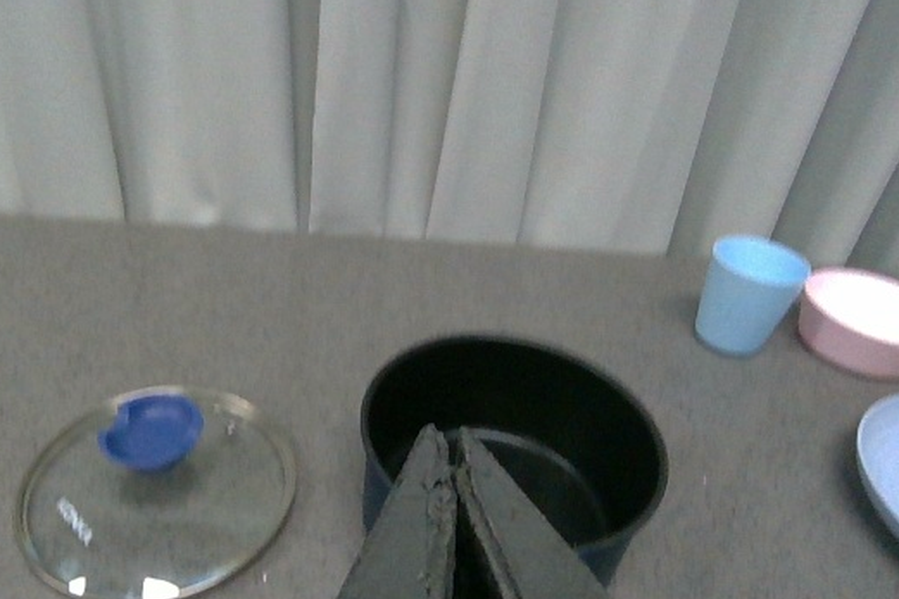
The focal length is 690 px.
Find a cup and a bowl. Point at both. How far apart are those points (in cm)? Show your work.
Cup: pixel (741, 285), depth ≈ 56.2 cm
Bowl: pixel (870, 346), depth ≈ 56.7 cm
Difference in the image plane ≈ 12.2 cm
Depth difference = 56.7 − 56.2 = 0.5 cm
Straight-line distance = √(difference in the image plane² + depth difference²) = √(12.2² + 0.5²) = 12.2 cm
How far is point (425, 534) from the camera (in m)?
0.075
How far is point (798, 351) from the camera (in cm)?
61.0
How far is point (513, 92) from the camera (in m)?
0.630
